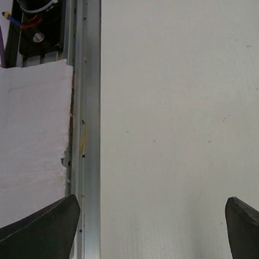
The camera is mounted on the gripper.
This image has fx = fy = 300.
Q1. gripper pushed 0.1 m where it points... still short of the rail at (87, 100)? Reply YES or NO.
A1. YES

Q2. The rail at (87, 100), relative to the gripper: left side or right side?
A2. left

